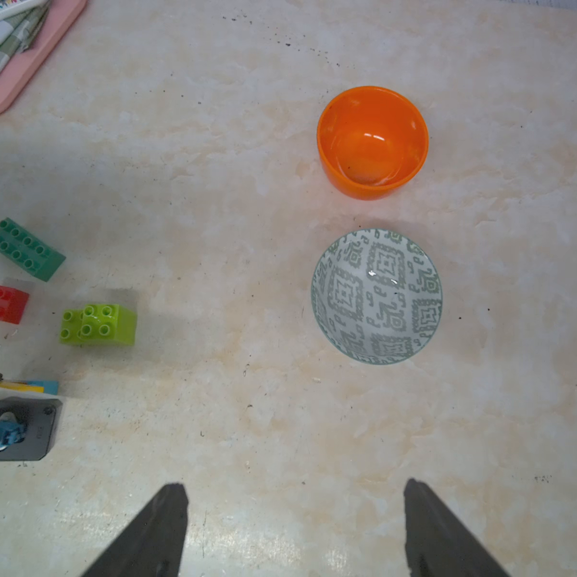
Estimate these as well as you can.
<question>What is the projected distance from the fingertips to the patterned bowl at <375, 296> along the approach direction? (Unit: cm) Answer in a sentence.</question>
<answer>Along the tool axis, the patterned bowl at <375, 296> sits beyond the tool tip by 23.3 cm.</answer>
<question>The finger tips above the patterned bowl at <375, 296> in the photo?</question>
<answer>No.</answer>
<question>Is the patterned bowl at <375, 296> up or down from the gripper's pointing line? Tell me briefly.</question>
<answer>It's down.</answer>
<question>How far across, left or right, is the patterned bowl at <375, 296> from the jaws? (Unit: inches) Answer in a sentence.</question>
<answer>With respect to the gripper tips, the lateral displacement of the patterned bowl at <375, 296> is 3.0 in to the right.</answer>
